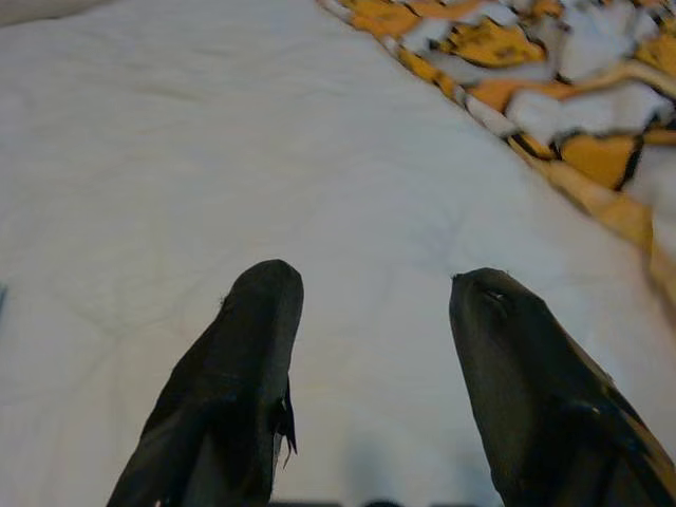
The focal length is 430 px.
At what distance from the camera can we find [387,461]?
227 mm

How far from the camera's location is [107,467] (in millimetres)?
235

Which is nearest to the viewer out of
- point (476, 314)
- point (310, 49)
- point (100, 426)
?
point (476, 314)

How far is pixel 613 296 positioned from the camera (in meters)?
0.27

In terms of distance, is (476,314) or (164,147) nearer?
(476,314)

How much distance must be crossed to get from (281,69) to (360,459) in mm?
474

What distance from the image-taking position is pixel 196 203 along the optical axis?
0.38m

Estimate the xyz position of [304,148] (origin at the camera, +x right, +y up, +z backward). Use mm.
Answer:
(-37, 105, -417)

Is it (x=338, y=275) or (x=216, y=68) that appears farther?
(x=216, y=68)

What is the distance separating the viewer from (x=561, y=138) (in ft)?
1.08

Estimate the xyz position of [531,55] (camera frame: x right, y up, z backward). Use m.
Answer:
(0.202, 0.215, -0.455)

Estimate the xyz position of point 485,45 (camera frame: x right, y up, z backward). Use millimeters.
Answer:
(162, 239, -483)

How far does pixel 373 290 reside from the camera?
0.29m

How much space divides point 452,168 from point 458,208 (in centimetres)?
4.9

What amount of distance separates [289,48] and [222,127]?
0.643ft

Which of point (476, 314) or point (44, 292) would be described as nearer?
point (476, 314)

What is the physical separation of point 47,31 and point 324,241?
85.2cm

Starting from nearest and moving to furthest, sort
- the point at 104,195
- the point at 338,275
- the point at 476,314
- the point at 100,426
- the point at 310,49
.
1. the point at 476,314
2. the point at 100,426
3. the point at 338,275
4. the point at 104,195
5. the point at 310,49

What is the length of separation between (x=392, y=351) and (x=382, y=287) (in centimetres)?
4.9

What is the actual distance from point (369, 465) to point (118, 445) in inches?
5.58

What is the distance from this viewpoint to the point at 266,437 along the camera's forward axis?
69mm

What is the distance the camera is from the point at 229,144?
0.44 metres

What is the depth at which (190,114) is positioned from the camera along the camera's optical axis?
49.4 centimetres
